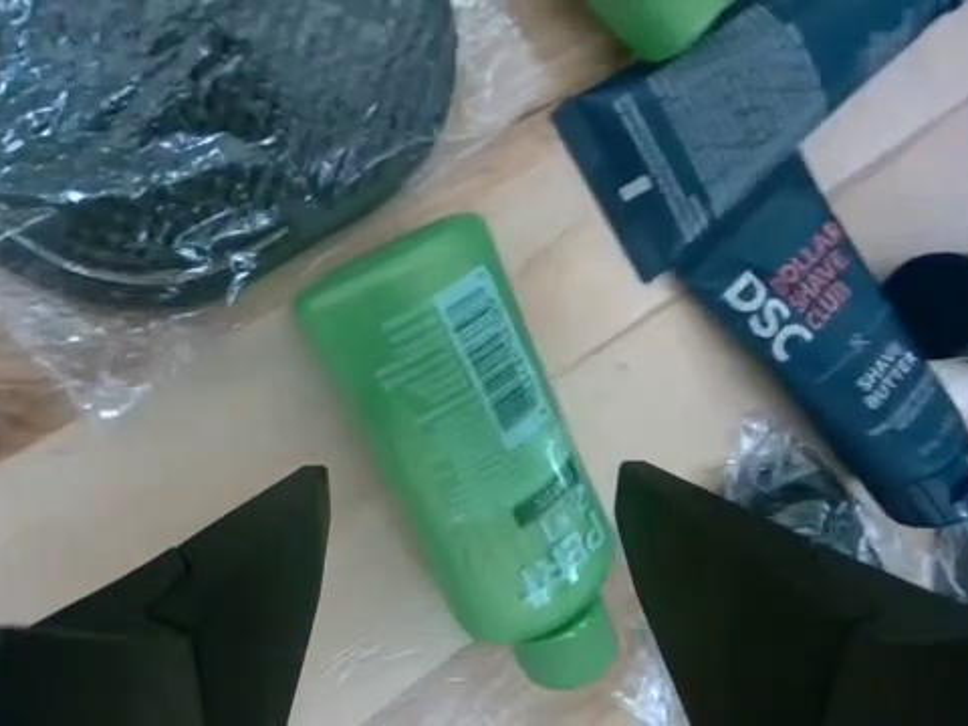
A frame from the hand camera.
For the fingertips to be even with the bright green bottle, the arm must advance 0.6 centimeters.
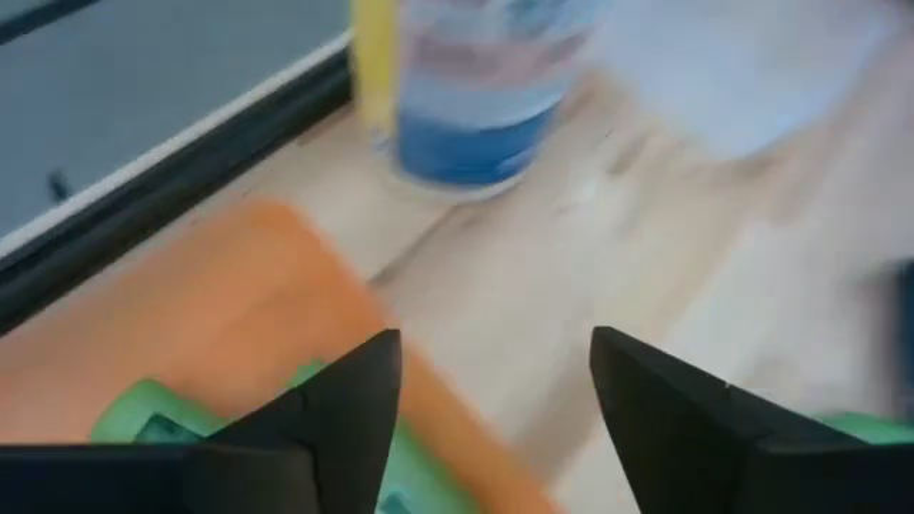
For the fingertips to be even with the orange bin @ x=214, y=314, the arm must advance 10.2 centimeters.
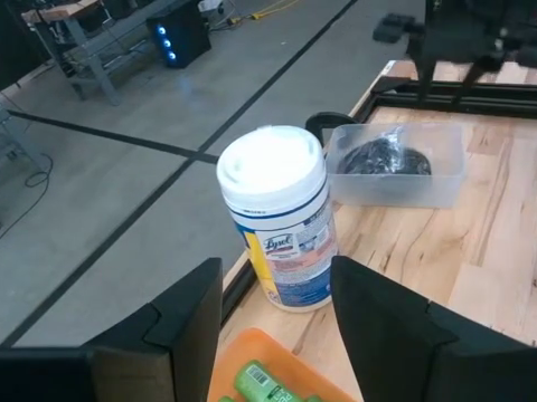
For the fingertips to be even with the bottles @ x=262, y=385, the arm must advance 18.7 centimeters.
